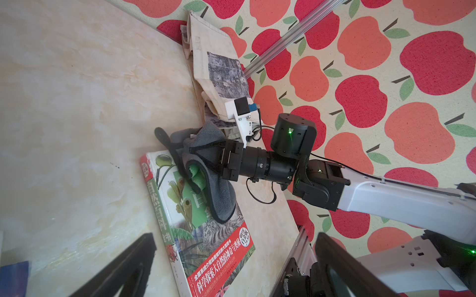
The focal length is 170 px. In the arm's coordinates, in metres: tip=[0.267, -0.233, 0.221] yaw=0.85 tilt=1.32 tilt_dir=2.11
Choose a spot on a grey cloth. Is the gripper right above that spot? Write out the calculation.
Grey cloth: at (219, 195)
Going straight down, the gripper lands at: (101, 269)
Error right in the picture ≈ 0.125 m
Error up in the picture ≈ 0.112 m
Picture right, in the arm's axes = (cos(yaw), sin(yaw)) = (cos(0.85), sin(0.85)) = (0.660, 0.751)
Picture up, in the arm's axes = (-sin(yaw), cos(yaw)) = (-0.751, 0.660)
Move = error right × picture right + error up × picture up = 0.125 × (0.660, 0.751) + 0.112 × (-0.751, 0.660) = (-0.002, 0.168) m
Target = tip + move = (0.267, -0.233) + (-0.002, 0.168) = (0.265, -0.065) m
Distance to move = √((-0.002)² + 0.168²) = 0.168 m
Lined up (within 0.02 m)? 0.168 ≥ 0.02, so no
